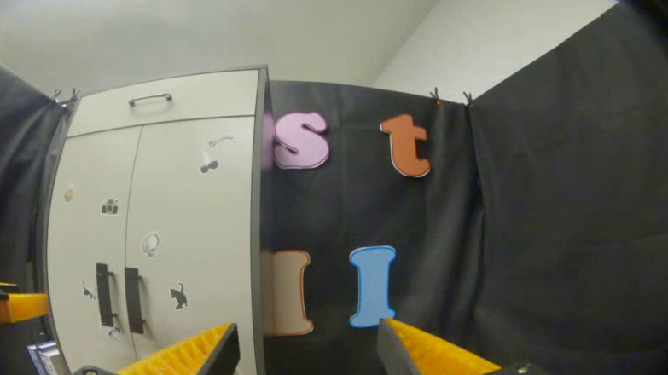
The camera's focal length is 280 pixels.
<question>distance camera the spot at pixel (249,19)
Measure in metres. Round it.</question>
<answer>1.51 metres from the camera.</answer>
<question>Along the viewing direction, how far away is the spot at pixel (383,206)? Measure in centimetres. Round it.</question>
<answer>I'd estimate 89 centimetres.</answer>
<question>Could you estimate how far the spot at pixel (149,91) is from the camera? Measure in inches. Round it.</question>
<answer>It's about 20 inches away.</answer>
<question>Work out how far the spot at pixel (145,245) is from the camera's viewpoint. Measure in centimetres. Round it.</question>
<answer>Close to 41 centimetres.</answer>
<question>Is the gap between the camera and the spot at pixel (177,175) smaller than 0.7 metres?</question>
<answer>yes</answer>
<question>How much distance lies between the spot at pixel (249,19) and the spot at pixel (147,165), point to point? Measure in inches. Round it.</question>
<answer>66 inches</answer>
